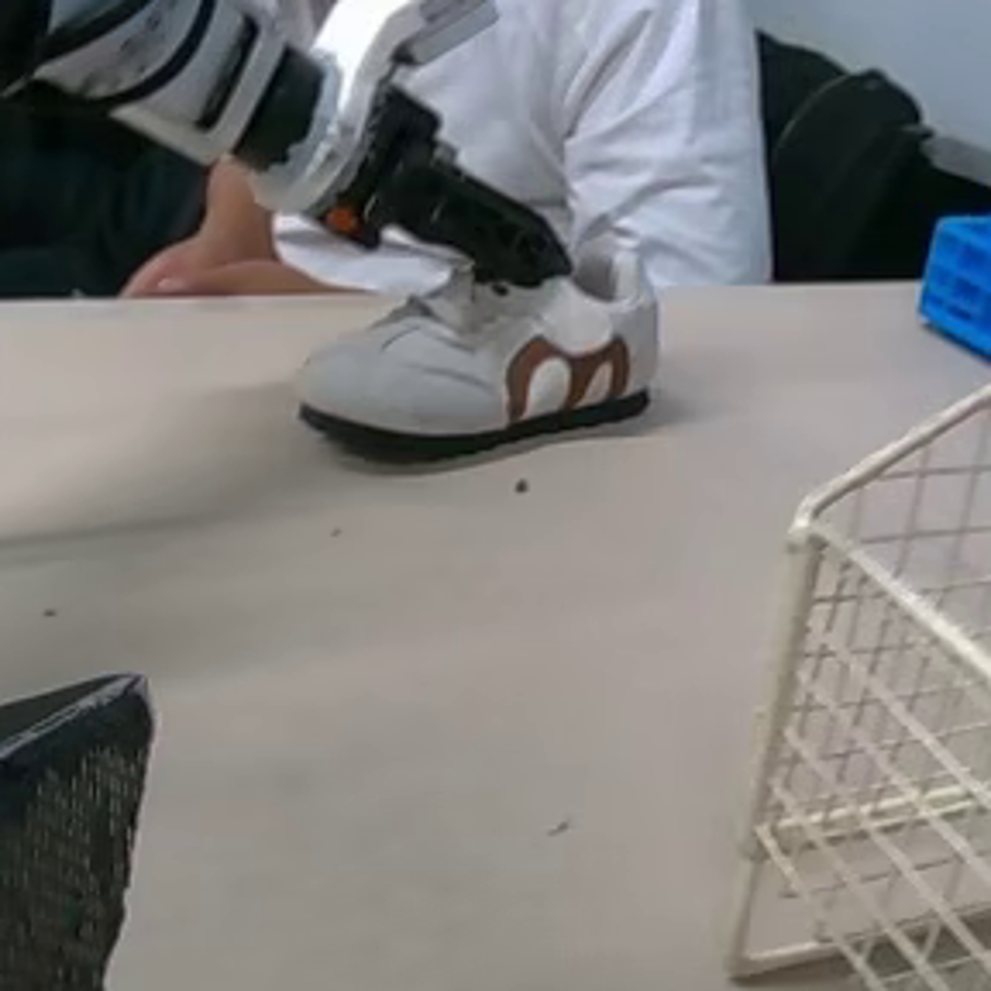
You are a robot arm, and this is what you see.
Measured end to end, the white sneaker near (473, 369) is approximately fourteen centimetres.
Comparing the white sneaker near (473, 369) and the white shirt near (603, 104), the more distant object is the white shirt.
The distance of the white sneaker near (473, 369) from the white shirt near (603, 104) is about forty-four centimetres.
To grasp the white sneaker near (473, 369), the gripper must open about seven centimetres.
